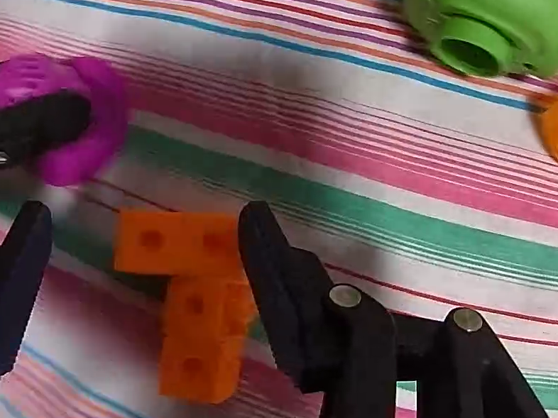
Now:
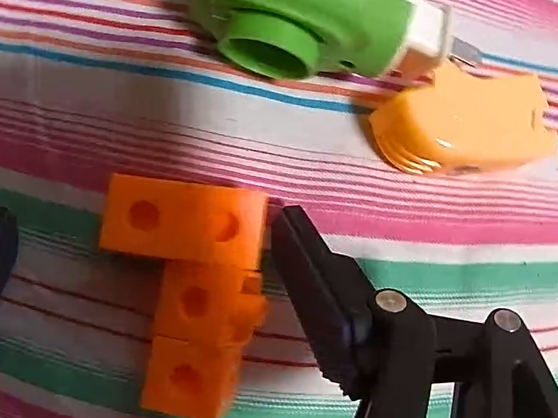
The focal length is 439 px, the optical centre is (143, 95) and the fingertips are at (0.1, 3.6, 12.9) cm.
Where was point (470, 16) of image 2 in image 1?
out of view
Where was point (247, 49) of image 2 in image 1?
[454, 48]
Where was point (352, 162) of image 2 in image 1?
[525, 154]
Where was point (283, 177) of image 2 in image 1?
[472, 162]
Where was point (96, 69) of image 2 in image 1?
[325, 58]
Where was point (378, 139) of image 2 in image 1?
[547, 135]
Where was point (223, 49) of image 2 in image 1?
[434, 48]
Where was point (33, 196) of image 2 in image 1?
[267, 166]
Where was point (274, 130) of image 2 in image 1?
[467, 121]
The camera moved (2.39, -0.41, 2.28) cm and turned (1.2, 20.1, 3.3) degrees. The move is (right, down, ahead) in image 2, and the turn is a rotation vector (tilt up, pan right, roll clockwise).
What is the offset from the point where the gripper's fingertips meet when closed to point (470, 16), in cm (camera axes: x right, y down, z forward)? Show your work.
Match in image 1: out of view, so can't triangulate
Depth by eye ≈ 13.1 cm
Right of the camera ≈ 12.5 cm
Down from the camera ≈ -3.0 cm
From the fingertips = (right, down, depth) - fingertips = (12.5, -3.0, 13.1) - (0.1, 3.6, 12.9) = (12.4, -6.6, 0.2) cm
Is that point where the fingertips would close? no
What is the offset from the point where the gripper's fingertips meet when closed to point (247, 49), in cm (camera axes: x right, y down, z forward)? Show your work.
Match in image 1: (454, 48)
Lens distortion: too large to triangulate
Depth by eye ≈ 12.1 cm
Right of the camera = (x - centre x) * depth / focal length = (247 - 143) * 12.1 / 439 = 2.9 cm
Down from the camera = (y - centre y) * depth / focal length = (49 - 95) * 12.1 / 439 = -1.3 cm
From the fingertips = (right, down, depth) - fingertips = (2.9, -1.3, 12.1) - (0.1, 3.6, 12.9) = (2.8, -4.9, -0.8) cm
Is that point where the fingertips would close? no
